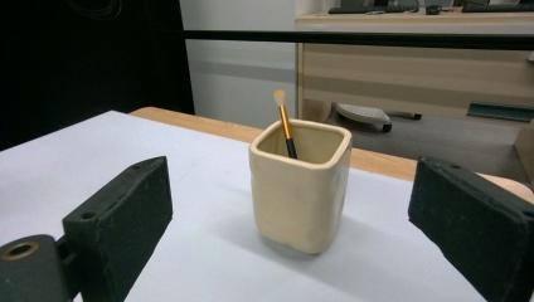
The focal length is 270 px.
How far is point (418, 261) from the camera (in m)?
0.257
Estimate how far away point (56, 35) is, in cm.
123.6
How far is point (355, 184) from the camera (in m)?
0.365
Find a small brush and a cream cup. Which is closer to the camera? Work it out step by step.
Small brush: at (285, 126), depth ≈ 28.0 cm
Cream cup: at (300, 185), depth ≈ 22.4 cm
Depths: 22.4 < 28.0
Answer: cream cup
